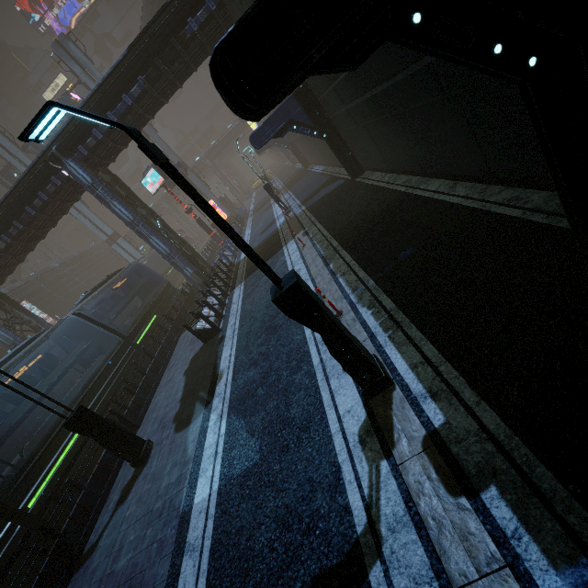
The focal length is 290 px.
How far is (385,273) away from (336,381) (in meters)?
3.08

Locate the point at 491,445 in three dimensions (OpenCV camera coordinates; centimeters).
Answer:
(228, 175, 339)

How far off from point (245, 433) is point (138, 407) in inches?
291

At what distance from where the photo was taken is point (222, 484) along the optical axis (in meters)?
5.93

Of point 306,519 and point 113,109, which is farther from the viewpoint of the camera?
point 113,109

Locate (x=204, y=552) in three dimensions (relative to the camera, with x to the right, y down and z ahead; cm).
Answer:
(-154, 444, 505)

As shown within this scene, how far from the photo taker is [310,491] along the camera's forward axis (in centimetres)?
451

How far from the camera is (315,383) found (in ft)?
20.3

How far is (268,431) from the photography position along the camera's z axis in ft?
20.1

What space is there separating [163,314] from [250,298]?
8274 mm

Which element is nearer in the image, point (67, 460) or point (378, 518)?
point (378, 518)

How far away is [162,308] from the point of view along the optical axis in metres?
19.9

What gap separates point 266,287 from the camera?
41.8ft

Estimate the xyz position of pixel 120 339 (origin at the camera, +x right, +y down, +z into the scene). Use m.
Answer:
(-8.96, 2.35, 15.20)

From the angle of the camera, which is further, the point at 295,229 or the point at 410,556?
the point at 295,229

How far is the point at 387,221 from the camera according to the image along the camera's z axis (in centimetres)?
930

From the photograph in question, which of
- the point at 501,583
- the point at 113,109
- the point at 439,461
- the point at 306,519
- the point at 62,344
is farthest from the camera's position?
the point at 113,109

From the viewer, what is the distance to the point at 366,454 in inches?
171

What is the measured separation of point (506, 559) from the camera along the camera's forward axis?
272 cm

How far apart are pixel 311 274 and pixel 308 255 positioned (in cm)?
179

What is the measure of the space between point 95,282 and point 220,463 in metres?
56.8

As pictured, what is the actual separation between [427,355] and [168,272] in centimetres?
3799

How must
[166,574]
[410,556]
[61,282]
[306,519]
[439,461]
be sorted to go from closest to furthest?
[410,556]
[439,461]
[306,519]
[166,574]
[61,282]
